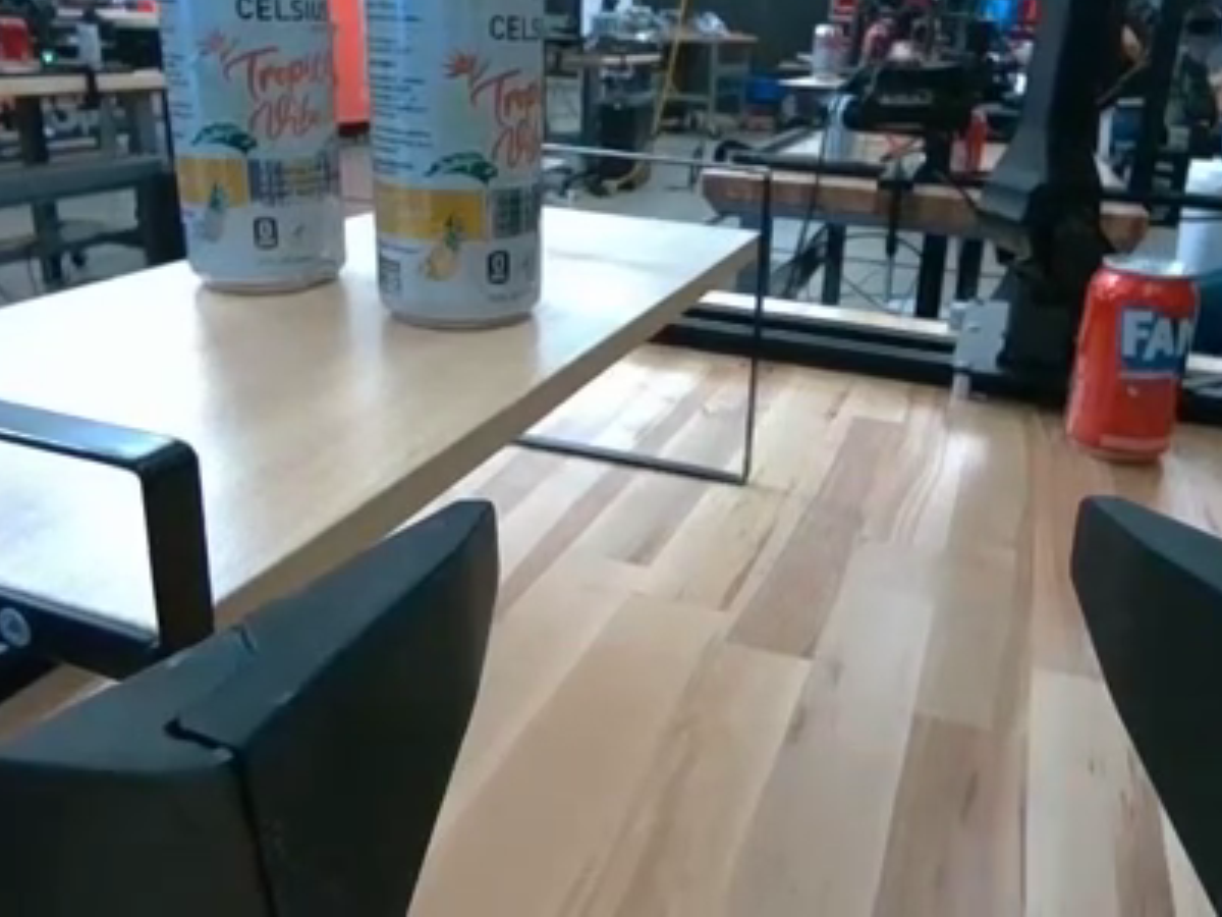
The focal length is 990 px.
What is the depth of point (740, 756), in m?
0.36
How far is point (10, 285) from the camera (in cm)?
317.3
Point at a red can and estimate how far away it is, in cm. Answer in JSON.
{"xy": [1137, 322], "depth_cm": 61.2}
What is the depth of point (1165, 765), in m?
0.09
